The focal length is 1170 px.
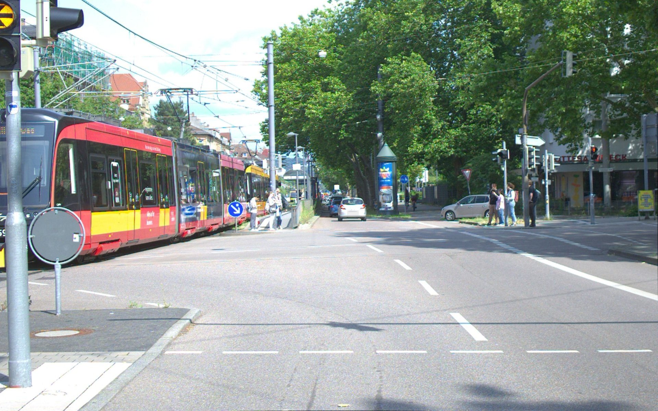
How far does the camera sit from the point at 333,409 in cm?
812

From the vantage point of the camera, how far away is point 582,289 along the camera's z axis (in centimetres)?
1851

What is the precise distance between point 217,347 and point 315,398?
9.87 ft

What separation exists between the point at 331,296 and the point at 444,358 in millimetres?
6967

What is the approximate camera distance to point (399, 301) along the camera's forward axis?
16548mm

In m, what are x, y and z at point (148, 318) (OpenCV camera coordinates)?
(-2.04, 1.33, 13.42)

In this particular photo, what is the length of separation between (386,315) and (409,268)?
30.8ft

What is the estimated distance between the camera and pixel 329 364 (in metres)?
10.2

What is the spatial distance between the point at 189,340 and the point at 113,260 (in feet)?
53.3

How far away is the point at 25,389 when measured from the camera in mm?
8785

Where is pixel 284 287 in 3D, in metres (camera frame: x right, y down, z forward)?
(-0.70, 1.41, 19.28)

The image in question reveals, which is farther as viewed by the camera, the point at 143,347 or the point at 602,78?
the point at 602,78

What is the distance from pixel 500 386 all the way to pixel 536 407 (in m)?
0.78

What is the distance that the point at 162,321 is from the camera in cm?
1296

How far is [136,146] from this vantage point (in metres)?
30.0

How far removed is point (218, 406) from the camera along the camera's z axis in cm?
820

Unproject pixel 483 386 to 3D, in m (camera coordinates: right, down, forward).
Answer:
(1.21, 1.42, 9.07)

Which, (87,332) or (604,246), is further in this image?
(604,246)

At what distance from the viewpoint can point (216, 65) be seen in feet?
162

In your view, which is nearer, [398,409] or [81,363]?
[398,409]

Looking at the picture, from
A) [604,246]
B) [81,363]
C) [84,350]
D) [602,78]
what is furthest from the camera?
[602,78]

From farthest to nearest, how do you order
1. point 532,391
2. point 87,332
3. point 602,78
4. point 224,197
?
point 602,78 → point 224,197 → point 87,332 → point 532,391

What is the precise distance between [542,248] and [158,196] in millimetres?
10458
